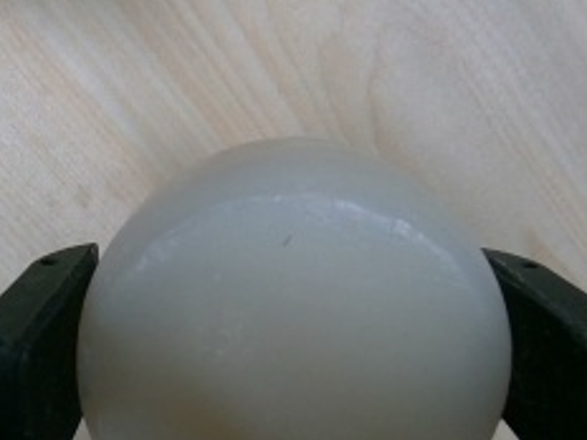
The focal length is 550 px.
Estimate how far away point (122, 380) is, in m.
0.078
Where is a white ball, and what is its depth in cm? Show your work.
Position in the image: (297, 337)
Endpoints: (79, 343), (509, 343)
Apparent size = 509 - 79 = 430 px
True size ~ 6.2 cm
Depth = focal length * true size / apparent size = 550 * 6.2 / 430 = 7.9 cm
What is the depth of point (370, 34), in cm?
14.0
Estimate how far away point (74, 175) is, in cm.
14.8
